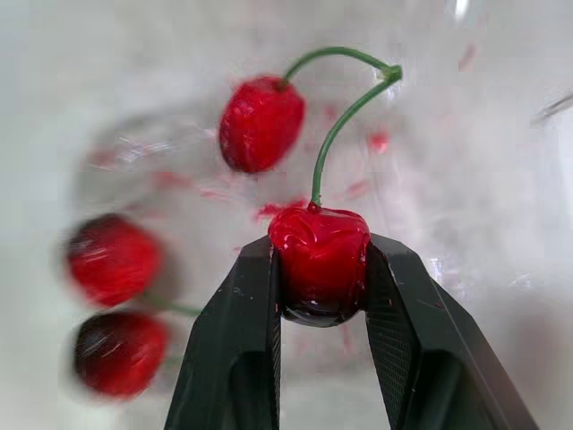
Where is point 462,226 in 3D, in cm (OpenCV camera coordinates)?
(6.5, 0.4, 12.9)

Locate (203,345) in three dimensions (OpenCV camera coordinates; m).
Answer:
(-0.015, 0.023, 0.063)

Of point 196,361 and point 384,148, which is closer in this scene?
point 196,361

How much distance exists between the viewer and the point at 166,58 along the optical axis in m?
0.119

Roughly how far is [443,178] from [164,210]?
103 millimetres

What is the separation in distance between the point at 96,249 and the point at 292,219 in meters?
0.070

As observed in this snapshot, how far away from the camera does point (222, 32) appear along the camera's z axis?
0.116 metres

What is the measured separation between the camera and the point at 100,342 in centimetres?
11.6

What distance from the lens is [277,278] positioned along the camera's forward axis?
76mm

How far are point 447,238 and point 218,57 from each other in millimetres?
104

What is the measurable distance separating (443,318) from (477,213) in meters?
0.079

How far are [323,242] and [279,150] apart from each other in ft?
0.142

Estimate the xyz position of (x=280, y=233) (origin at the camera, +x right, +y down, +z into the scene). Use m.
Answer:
(-0.002, 0.004, 0.084)

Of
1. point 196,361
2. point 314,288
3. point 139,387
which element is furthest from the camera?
point 139,387

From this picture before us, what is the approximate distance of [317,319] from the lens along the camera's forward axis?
0.282 feet

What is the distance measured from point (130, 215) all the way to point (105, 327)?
0.039 m

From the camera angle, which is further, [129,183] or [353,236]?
[129,183]

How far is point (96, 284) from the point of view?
114 millimetres

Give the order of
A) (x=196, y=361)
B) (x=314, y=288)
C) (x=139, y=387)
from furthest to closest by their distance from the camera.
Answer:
(x=139, y=387), (x=314, y=288), (x=196, y=361)

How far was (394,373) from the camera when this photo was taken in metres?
0.069

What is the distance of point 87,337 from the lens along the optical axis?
0.381ft

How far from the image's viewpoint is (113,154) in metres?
0.126

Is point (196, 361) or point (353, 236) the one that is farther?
point (353, 236)
